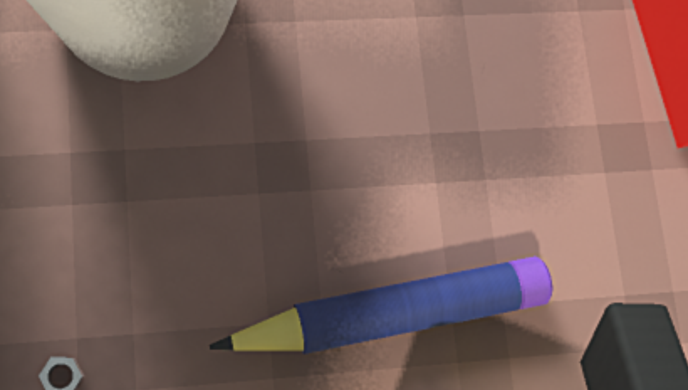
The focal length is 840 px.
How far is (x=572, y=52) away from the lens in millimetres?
266

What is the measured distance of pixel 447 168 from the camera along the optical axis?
25.1 centimetres

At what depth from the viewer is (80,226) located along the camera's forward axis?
231mm

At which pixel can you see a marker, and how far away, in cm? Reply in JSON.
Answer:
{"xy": [398, 308], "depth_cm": 22.5}

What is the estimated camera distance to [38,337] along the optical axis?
0.222 meters

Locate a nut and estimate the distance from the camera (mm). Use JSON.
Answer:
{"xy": [50, 370], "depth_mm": 216}
